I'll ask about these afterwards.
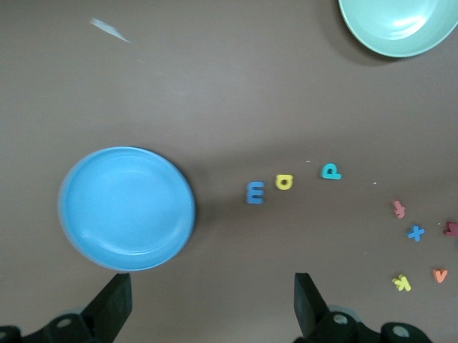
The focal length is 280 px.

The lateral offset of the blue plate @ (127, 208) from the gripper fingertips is 15.5 cm to the left.
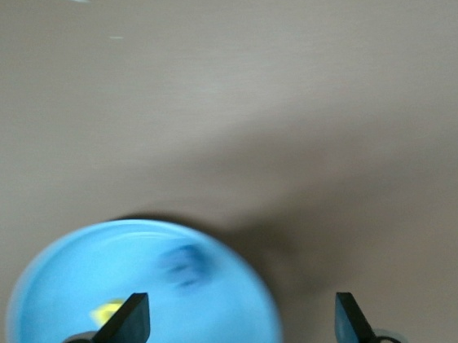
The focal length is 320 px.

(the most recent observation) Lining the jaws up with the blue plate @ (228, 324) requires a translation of 1.8 cm to the left and 6.2 cm down.
